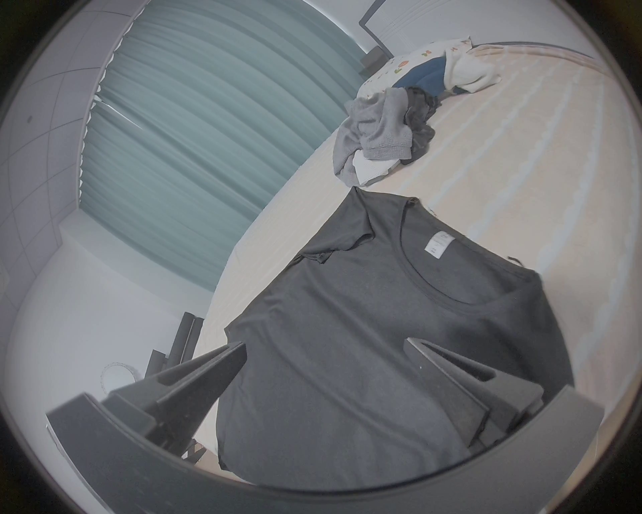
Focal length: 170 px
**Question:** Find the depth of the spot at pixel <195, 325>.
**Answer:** approximately 6.2 feet

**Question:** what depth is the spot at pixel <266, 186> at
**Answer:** approximately 4.9 feet

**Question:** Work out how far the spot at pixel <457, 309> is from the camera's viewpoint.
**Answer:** approximately 0.4 feet

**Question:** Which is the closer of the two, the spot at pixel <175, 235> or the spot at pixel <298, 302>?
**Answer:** the spot at pixel <298, 302>

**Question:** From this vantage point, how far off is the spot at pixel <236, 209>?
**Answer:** approximately 5.2 feet

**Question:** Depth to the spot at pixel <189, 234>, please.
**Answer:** approximately 5.5 feet

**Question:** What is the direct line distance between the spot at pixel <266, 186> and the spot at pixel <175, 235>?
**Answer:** approximately 4.2 feet

